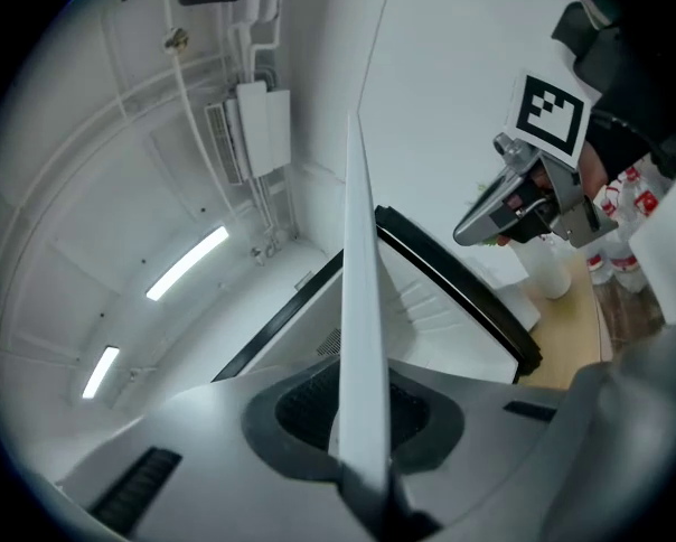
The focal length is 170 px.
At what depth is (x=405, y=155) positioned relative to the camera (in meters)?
1.237

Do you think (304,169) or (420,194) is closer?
(420,194)

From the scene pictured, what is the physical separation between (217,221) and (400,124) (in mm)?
2522

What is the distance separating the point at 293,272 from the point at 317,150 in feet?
7.117

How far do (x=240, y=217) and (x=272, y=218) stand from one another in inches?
23.59

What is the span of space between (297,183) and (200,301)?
8.370 ft

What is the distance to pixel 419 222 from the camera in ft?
5.257

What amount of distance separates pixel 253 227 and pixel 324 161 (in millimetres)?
1599

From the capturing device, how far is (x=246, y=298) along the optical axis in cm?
289.5

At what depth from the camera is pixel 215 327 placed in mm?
2578

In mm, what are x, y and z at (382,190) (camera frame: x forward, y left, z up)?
(1656, -462, 852)

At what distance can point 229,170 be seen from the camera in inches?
57.67

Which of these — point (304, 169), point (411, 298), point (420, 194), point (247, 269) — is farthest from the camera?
point (247, 269)

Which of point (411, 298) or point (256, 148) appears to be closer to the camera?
point (411, 298)

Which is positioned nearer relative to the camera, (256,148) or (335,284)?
(335,284)

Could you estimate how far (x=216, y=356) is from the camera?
2377 mm

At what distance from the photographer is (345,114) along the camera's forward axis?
4.273 ft

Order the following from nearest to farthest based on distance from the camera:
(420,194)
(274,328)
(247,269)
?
(274,328)
(420,194)
(247,269)

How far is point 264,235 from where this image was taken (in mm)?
2900

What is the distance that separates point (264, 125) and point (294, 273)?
2448mm

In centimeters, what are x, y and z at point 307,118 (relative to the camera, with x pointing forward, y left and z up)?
(156.7, 37.8, 178.5)

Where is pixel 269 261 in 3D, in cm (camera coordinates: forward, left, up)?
(328.2, 138.7, 19.3)

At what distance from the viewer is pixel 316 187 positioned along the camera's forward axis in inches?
89.69
